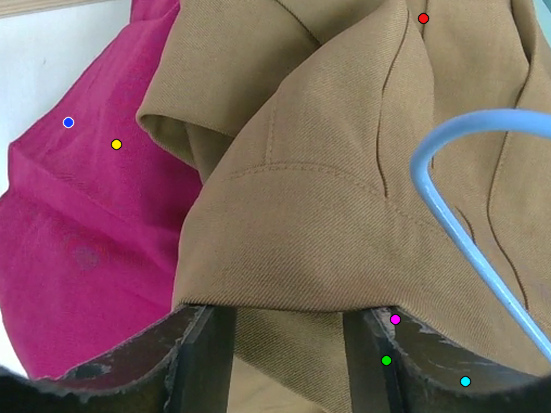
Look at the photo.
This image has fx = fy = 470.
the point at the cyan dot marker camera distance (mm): 63
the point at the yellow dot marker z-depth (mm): 197
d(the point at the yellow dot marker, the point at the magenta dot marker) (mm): 143
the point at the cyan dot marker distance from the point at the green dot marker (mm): 18
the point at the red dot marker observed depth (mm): 190
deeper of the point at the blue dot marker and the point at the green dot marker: point at the blue dot marker
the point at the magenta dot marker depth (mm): 98
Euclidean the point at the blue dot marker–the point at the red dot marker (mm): 173
